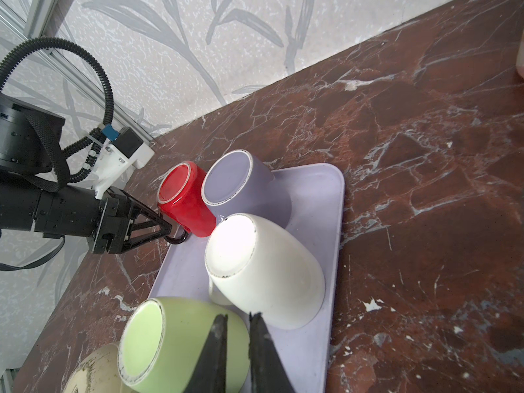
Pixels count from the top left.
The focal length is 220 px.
Q1. Adding atmospheric haze in post, where far objects fade toward gray, which of the pale green ceramic mug @ (165, 332) or the red mug @ (181, 203) would keep more of its original color?
A1. The pale green ceramic mug.

Q2. With a gradient filter shading the upper part of the frame, which of the red mug @ (181, 203) or the pale green ceramic mug @ (165, 332) receives heavier shading?
A2. The red mug.

Q3. Moving from the pale green ceramic mug @ (165, 332) to the white ceramic mug @ (264, 271), does the horizontal pixel coordinate increase?
A3. Yes.

Q4. Suppose the pale green ceramic mug @ (165, 332) is pushed on its left side, camera view. Does it slide toward the white ceramic mug @ (264, 271)?
A4. Yes.

Q5. If the gripper always grabs whichever remaining object is closest to the camera, would it grab the red mug @ (181, 203) later than the pale green ceramic mug @ (165, 332)?
A5. Yes.

Q6. After spinning the image half a turn, is the red mug @ (181, 203) on the right-hand side?
A6. Yes.

